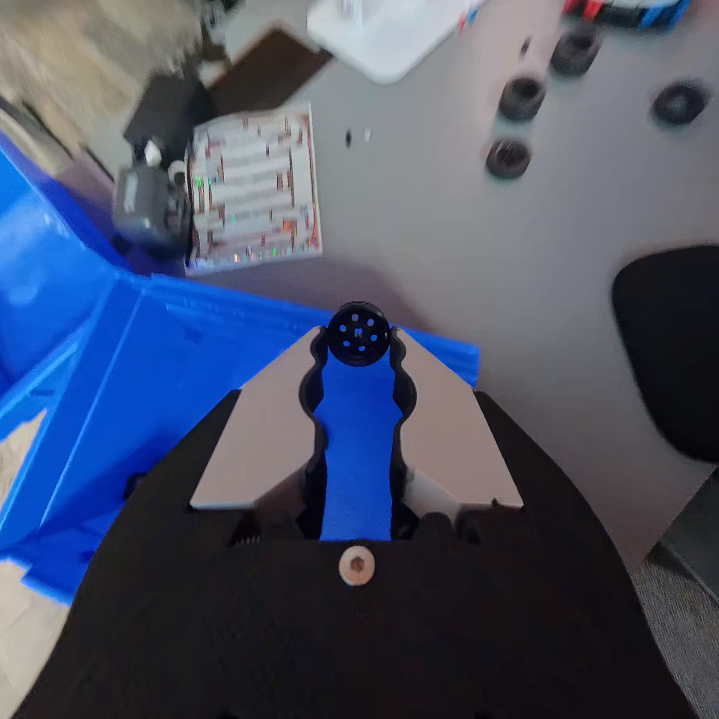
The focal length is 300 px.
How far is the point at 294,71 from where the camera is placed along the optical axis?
0.388 m

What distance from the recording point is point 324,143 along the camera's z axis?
0.361m

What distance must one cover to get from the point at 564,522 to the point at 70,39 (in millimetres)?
2648

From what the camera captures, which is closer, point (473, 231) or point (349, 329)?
point (349, 329)

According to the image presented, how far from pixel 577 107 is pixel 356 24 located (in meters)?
0.289

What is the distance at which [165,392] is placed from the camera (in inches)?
11.96

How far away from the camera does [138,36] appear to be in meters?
1.461

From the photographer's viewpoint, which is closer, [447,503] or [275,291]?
[447,503]

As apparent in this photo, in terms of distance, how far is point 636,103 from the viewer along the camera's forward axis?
1.063ft

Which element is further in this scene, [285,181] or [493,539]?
[285,181]

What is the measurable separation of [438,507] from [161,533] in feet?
0.184

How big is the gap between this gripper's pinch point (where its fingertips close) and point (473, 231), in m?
0.237

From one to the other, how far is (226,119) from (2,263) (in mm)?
335

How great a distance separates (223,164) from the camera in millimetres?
368

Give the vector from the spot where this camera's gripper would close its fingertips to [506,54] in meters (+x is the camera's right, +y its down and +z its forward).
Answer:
(0.173, -0.344, 0.203)

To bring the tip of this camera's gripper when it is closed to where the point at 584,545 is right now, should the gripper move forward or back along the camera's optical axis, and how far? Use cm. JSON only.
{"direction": "back", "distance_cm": 9.6}

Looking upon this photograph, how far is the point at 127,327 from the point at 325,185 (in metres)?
0.253

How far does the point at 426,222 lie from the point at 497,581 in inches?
13.26

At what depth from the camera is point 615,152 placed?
1.037 ft

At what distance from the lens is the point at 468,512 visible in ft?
0.205

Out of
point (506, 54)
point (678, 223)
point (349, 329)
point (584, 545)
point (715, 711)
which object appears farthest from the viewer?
point (715, 711)

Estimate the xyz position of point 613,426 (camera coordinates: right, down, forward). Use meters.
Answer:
(0.222, 0.059, 0.264)

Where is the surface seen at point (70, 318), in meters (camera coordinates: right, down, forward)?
(-0.338, -0.048, 0.352)

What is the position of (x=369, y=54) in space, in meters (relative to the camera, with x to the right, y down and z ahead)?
(0.013, -0.379, 0.374)

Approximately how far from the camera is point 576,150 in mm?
322

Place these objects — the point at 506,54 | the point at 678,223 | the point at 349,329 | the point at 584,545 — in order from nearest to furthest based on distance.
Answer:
the point at 584,545 < the point at 349,329 < the point at 678,223 < the point at 506,54

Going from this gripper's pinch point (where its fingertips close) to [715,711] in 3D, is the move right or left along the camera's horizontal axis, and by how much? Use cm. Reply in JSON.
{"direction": "right", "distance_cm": 86.5}
